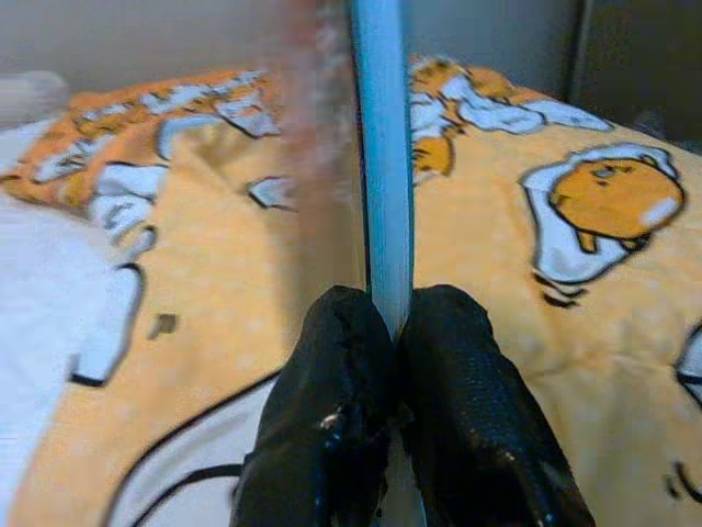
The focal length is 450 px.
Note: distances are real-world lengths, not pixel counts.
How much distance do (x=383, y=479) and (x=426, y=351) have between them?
20mm

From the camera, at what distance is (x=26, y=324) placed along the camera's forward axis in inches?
16.47

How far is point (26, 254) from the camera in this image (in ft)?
1.758

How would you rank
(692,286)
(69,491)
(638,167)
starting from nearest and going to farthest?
(69,491), (692,286), (638,167)

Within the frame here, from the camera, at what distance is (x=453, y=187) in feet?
1.556

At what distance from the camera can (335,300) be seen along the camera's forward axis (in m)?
0.083

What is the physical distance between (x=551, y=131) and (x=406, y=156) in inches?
21.37

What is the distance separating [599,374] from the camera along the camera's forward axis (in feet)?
0.937

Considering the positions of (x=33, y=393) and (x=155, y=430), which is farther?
(x=33, y=393)

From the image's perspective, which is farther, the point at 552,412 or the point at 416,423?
the point at 552,412

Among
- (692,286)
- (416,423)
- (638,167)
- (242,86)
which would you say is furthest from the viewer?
(242,86)

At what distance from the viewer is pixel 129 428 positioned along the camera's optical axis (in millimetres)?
258

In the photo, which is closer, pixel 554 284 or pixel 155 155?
pixel 554 284

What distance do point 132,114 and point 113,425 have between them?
855 mm

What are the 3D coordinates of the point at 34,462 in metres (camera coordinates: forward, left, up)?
(0.265, 0.186, -0.118)

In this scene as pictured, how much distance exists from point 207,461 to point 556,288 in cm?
26.6

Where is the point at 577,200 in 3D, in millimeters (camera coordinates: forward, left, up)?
(412, -211, 57)

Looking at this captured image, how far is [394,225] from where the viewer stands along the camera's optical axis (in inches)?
3.30

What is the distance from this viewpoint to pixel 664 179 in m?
0.421

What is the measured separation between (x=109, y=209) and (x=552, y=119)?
55.9 cm

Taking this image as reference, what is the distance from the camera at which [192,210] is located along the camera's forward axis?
39.1 centimetres

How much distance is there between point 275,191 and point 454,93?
16.79 inches

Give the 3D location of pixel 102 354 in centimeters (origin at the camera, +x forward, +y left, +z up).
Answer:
(29.8, 16.5, -6.1)
